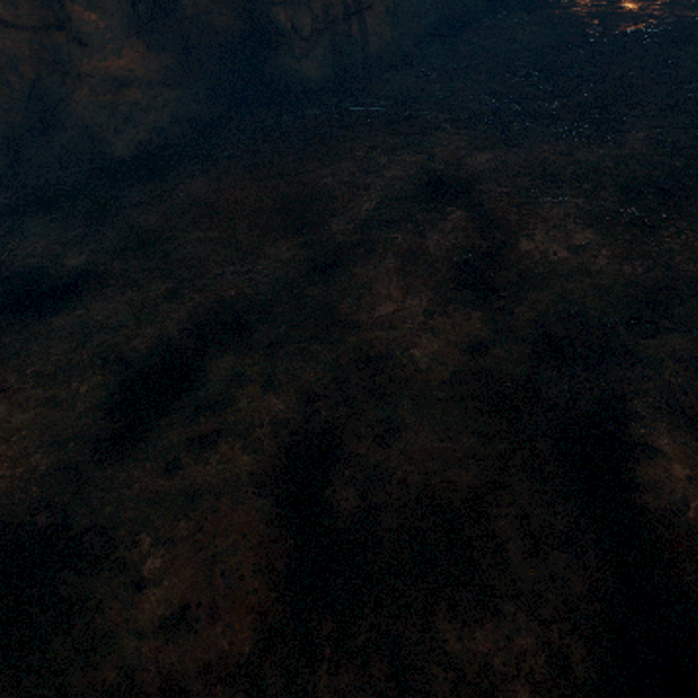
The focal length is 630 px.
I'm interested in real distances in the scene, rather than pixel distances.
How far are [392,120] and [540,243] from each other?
2599 mm

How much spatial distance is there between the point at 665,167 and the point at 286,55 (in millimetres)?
4863

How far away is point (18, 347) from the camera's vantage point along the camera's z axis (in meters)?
4.63

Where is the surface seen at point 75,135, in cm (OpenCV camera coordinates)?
(-315, -247, 698)

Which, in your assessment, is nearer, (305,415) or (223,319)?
(305,415)

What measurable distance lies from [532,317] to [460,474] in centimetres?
137

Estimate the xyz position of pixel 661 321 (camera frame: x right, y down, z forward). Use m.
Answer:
(2.01, -0.19, 3.98)

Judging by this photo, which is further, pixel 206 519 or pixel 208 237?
pixel 208 237

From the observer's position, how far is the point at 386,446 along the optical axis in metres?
3.56

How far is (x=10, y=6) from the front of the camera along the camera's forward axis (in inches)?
261

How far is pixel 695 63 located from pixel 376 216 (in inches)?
182

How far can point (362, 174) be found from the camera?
5.74 meters

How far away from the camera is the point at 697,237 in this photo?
176 inches

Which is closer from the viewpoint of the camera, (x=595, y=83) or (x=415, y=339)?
(x=415, y=339)

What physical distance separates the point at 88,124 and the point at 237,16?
100 inches

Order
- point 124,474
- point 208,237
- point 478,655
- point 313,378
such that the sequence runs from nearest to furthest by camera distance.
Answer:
point 478,655
point 124,474
point 313,378
point 208,237

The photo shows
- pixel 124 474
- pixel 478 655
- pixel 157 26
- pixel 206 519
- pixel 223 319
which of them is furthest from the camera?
pixel 157 26

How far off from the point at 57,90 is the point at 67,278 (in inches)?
120

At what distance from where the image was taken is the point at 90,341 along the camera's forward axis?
14.7ft

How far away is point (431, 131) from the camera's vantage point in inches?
242

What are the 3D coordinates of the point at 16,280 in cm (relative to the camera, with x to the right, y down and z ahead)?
(-285, -62, 542)

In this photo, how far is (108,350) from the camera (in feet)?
14.4

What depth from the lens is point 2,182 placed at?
6835 mm
